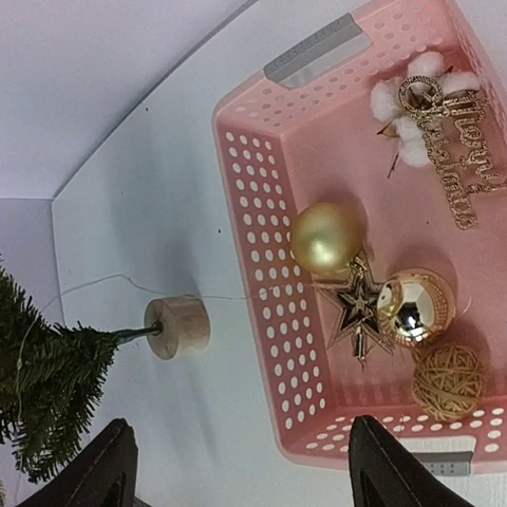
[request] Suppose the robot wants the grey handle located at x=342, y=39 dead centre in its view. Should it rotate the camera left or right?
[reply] right
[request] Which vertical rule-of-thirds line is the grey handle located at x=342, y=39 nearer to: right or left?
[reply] right
